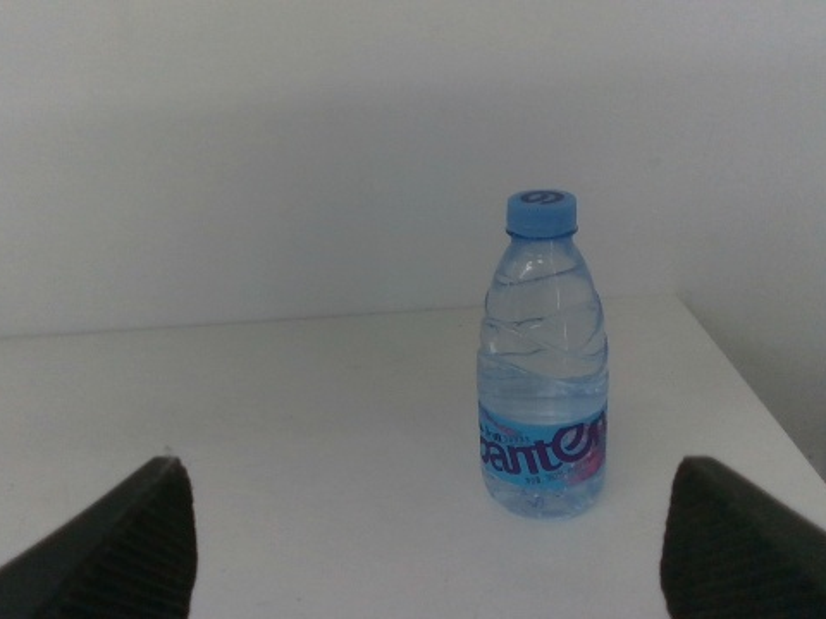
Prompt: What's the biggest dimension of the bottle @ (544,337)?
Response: It comes to about 0.167 m.

